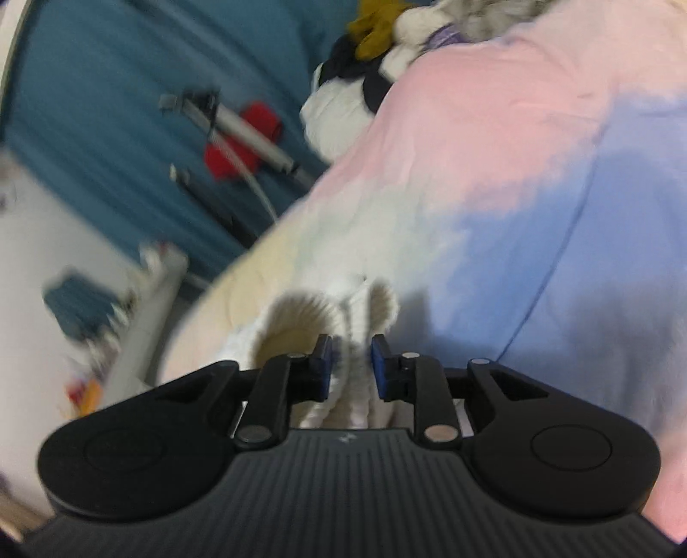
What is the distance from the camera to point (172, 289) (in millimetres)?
1609

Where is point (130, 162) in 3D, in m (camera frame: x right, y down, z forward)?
(-1.249, -0.606, 1.417)

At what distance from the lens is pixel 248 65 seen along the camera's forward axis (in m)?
1.153

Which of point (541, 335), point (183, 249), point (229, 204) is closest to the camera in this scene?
point (541, 335)

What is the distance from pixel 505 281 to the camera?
18.9 cm

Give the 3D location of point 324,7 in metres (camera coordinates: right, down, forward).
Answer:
(-0.115, -1.092, 0.999)

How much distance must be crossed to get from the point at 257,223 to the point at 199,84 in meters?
0.803

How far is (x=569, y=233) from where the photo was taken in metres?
0.168

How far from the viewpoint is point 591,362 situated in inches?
5.03

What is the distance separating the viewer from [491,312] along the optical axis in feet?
0.616

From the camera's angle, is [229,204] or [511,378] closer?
[511,378]

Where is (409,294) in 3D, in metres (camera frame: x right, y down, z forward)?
(0.045, 0.019, 0.245)

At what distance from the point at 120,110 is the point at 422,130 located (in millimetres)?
1719

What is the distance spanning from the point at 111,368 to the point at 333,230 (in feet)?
4.581

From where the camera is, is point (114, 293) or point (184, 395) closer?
point (184, 395)

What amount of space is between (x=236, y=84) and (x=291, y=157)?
457 mm

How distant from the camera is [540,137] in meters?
0.207

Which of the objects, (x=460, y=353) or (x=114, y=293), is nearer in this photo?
(x=460, y=353)

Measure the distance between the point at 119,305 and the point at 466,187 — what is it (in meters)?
2.038

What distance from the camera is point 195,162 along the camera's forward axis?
1463mm

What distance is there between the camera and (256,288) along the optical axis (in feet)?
1.675

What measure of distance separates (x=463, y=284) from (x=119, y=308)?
199.0 centimetres

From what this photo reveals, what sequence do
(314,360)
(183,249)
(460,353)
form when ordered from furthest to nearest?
(183,249), (460,353), (314,360)
